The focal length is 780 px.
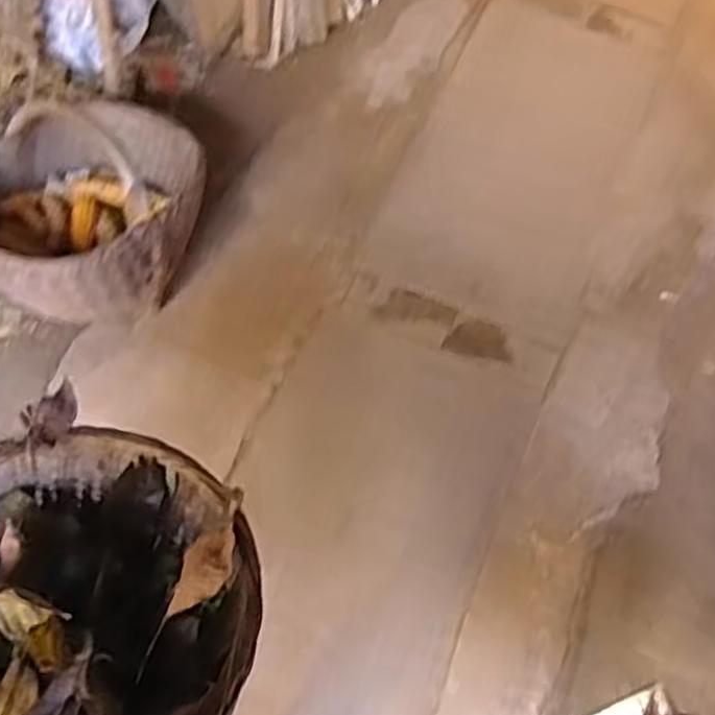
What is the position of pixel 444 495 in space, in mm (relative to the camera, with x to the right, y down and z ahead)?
(152, 246, 1366)

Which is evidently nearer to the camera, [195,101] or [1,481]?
[1,481]

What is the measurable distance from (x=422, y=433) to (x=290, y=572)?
35.3cm

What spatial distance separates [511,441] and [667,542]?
33.7cm

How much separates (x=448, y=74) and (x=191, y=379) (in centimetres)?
92.6

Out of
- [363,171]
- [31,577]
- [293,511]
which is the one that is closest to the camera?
[31,577]

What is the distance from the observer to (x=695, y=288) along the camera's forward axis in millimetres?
1694

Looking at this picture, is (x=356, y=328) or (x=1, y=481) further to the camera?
(x=356, y=328)

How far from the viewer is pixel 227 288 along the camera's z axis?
1.558m

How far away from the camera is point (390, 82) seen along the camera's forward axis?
1.830 m

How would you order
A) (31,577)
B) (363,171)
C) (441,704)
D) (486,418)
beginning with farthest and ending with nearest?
(363,171)
(486,418)
(441,704)
(31,577)

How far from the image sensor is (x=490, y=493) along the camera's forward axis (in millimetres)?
1380

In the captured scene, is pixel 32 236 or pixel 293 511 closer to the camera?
pixel 293 511

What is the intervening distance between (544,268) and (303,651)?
2.960ft

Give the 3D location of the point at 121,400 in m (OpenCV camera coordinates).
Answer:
(-0.445, 0.084, 1.453)

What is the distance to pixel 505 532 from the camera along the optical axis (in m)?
1.345

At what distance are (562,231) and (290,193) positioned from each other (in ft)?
1.896

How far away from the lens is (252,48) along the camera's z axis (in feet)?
6.118

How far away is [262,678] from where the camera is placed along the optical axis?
1192 millimetres

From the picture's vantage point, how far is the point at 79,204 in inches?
59.22

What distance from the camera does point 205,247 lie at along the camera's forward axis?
63.81 inches

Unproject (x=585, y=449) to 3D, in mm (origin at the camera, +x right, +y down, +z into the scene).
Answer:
(425, 177, 1471)

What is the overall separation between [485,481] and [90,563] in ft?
2.532
